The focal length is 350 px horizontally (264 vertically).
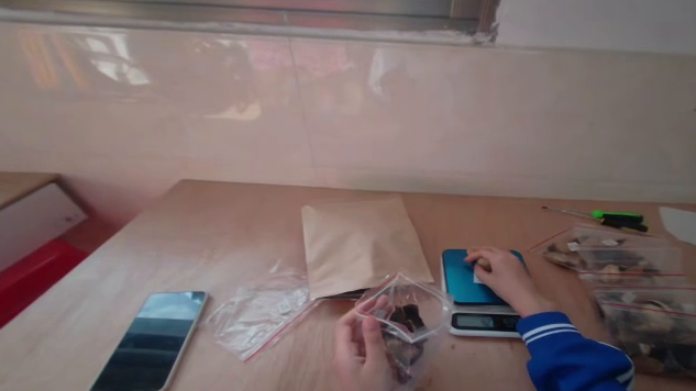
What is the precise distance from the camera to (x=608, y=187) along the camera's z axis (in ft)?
2.06

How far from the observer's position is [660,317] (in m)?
0.38

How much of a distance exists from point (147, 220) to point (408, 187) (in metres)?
0.50

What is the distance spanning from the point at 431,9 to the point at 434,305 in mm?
539

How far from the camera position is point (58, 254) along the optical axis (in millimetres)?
904

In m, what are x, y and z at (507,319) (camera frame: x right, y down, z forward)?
(0.215, 0.224, 0.430)

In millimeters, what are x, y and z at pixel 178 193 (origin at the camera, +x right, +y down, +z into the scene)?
(-344, -2, 819)

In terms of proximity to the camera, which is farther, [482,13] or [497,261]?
[482,13]

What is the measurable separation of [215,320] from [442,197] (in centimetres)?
51.4

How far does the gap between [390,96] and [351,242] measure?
35.7cm

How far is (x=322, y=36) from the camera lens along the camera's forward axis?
56.6 cm

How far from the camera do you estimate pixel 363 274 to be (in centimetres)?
49.7

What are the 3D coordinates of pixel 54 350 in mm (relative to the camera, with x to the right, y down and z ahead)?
(-340, 248, 478)

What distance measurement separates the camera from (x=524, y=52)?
0.52 meters

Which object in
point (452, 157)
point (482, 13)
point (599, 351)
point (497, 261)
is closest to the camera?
point (599, 351)

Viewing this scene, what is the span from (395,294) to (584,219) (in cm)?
45.3

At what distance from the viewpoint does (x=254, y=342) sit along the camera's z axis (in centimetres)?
45.6

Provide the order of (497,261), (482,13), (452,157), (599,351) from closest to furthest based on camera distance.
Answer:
(599,351) → (497,261) → (482,13) → (452,157)

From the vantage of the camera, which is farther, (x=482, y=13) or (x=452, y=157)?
(x=452, y=157)

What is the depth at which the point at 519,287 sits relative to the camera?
1.258 feet

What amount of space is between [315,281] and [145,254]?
0.31 m

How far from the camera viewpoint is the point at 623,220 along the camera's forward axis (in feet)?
1.91
